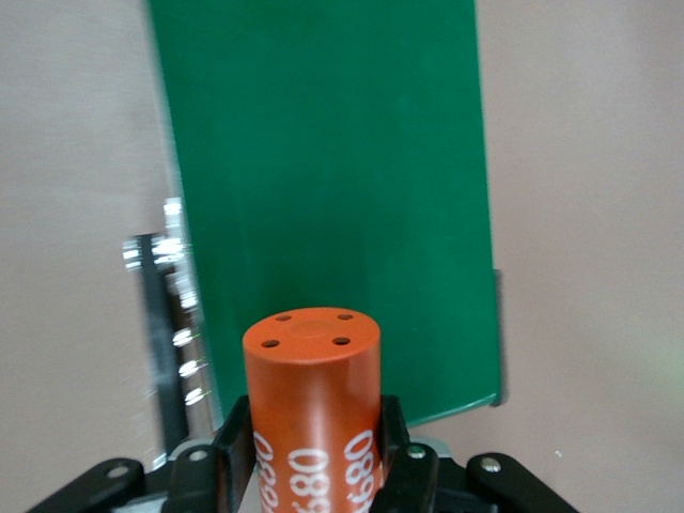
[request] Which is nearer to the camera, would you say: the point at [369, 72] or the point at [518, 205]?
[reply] the point at [369, 72]
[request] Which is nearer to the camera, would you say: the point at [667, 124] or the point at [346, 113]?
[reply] the point at [346, 113]
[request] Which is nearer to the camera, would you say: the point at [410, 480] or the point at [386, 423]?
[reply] the point at [410, 480]
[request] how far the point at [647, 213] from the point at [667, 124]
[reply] roughly 2.9 inches
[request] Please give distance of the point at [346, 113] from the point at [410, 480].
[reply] roughly 5.9 inches
